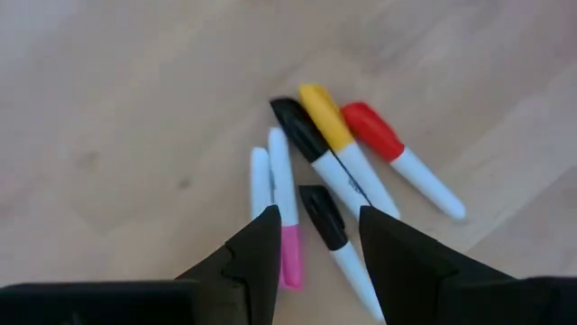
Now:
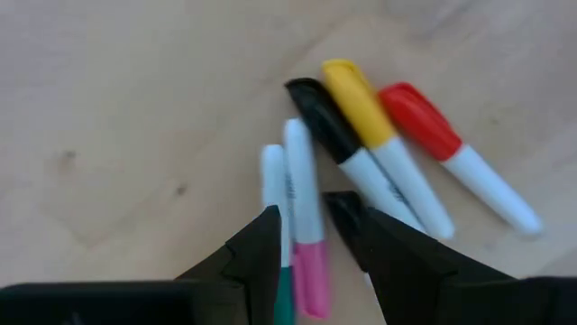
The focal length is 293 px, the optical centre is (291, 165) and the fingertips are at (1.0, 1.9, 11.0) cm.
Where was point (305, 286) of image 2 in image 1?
[283, 263]
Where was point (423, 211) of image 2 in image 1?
[376, 201]
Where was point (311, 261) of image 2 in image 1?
[288, 242]
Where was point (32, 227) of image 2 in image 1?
[53, 215]
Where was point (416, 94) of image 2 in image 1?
[370, 110]
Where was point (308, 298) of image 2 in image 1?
[286, 272]
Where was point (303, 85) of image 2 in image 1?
[283, 102]
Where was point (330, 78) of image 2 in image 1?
[304, 98]
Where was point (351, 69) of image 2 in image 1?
[320, 92]
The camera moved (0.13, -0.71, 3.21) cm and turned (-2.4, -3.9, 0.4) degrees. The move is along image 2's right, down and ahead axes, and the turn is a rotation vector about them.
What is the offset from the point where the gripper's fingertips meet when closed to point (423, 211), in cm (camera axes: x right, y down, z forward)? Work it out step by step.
In image 1: (376, 201)
Lens distortion: small
With the camera's turn undone = (376, 201) rotated by (2.4, 3.9, -0.4) degrees = (398, 189)
Disparity in x = 398 - 423 = -25 px
Pixels from centre = 398 - 291 = 107 px
Depth = (focal length · move right - pixels from centre · move ahead) / disparity = (293 · 0.13 - 107 · 3.21) / (-25) = (38.09 - 343.47) / (-25) = -305.38 / (-25) = 12.2 cm
Right of the camera = (x - centre x) · depth / focal length = (423 - 291) · 12.2 / 293 = 5.5 cm
Down from the camera = (y - centre y) · depth / focal length = (211 - 165) · 12.2 / 293 = 1.9 cm
Offset = (right, down, depth) - fingertips = (5.5, 1.9, 12.2) - (1.0, 1.9, 11.0) = (4.5, 0.0, 1.2) cm
Between the fingers? maybe
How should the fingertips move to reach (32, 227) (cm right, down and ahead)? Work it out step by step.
In image 1: (53, 215)
Lens distortion: small
With the camera's turn undone = (53, 215) rotated by (2.4, 3.9, -0.4) degrees = (86, 202)
Disparity in x = 86 - 32 = 54 px
Pixels from centre = 86 - 291 = -205 px
Depth = (focal length · move right - pixels from centre · move ahead) / disparity = (293 · 0.13 - (-205) · 3.21) / 54 = (38.09 - (-658.05)) / 54 = 696.14 / 54 = 12.9 cm
Right of the camera = (x - centre x) · depth / focal length = (32 - 291) · 12.9 / 293 = -11.4 cm
Down from the camera = (y - centre y) · depth / focal length = (227 - 165) · 12.9 / 293 = 2.7 cm
Offset = (right, down, depth) - fingertips = (-11.4, 2.7, 12.9) - (1.0, 1.9, 11.0) = (-12.4, 0.8, 1.9) cm
Between the fingers? no
